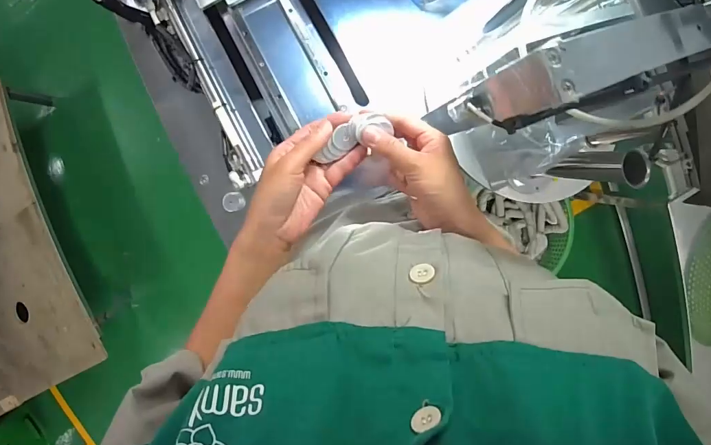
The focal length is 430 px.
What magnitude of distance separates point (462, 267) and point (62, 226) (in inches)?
67.70

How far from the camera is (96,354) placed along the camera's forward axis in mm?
1080

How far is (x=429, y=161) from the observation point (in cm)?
38.2

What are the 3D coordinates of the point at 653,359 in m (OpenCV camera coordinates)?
(0.204, 0.085, 0.225)

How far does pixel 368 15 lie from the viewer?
2.068 feet

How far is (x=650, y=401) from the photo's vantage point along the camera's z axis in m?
0.191

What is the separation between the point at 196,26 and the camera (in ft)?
1.973

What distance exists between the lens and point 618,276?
1445 mm

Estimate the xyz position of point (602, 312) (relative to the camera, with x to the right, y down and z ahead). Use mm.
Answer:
(160, 53, 235)

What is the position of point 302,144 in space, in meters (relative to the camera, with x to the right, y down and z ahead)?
(-0.049, -0.073, 0.386)

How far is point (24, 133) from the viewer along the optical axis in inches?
60.03

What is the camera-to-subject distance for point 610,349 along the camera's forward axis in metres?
0.217

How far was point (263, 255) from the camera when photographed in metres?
0.376
